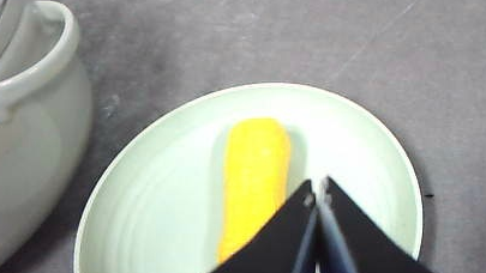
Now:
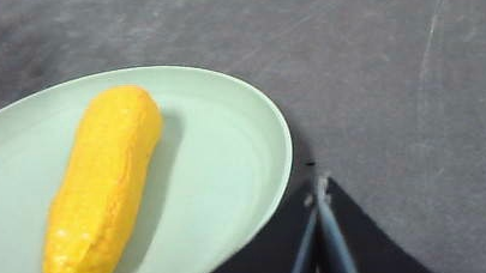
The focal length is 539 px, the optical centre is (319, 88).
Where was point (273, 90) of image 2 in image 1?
[384, 102]
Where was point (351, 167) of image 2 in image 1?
[468, 201]
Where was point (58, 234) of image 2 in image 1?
out of view
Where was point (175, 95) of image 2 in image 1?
[296, 111]
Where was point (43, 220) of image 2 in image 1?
[201, 243]
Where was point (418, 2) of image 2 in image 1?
out of view
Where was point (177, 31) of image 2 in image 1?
[280, 20]
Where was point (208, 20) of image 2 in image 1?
[309, 7]
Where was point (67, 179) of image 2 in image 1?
[228, 224]
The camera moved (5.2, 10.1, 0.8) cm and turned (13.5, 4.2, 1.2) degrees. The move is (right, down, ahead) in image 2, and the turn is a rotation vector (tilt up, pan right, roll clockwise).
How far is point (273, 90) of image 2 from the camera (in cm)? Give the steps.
Match in image 1: (384, 102)
Lens distortion: small
With the camera's turn undone = (384, 102) rotated by (-13.5, -4.2, -1.2) degrees = (347, 231)
Shift in y = 231 - 90 = 141 px
Pixels from centre = 231 - 88 = 143 px
Depth = (focal length · move down - pixels from centre · move ahead) / shift = (539 · 10.1 - 143 · 0.8) / 141 = (5443.9 - 114.4) / 141 = 5329.5 / 141 = 37.8 cm
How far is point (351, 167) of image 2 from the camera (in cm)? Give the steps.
Match in image 1: (468, 201)
Lens distortion: small
With the camera's turn undone = (468, 201) rotated by (-13.5, -4.2, -1.2) degrees = (440, 337)
Shift in y = 337 - 167 = 170 px
Pixels from centre = 337 - 88 = 249 px
Depth = (focal length · move down - pixels from centre · move ahead) / shift = (539 · 10.1 - 249 · 0.8) / 170 = (5443.9 - 199.2) / 170 = 5244.7 / 170 = 30.9 cm
